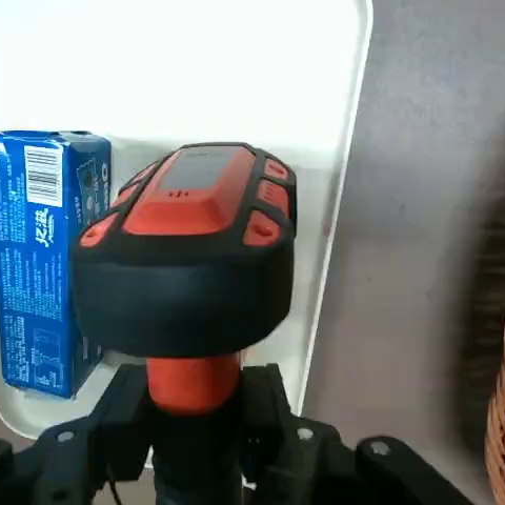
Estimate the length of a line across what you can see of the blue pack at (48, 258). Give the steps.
Real size ≈ 17.6 cm
Edge pixels: (48, 130), (48, 394)
Apparent size = 394 - 130 = 264 px
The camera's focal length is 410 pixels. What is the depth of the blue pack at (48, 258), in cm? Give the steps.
Distance = focal length × real size / apparent size = 410 × 17.6 / 264 = 27.3 cm
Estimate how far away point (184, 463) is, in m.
0.117
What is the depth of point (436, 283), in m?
0.265
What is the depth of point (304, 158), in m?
0.260
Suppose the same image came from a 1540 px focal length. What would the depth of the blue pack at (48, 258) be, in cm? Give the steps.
Distance = focal length × real size / apparent size = 1540 × 17.6 / 264 = 102.7 cm
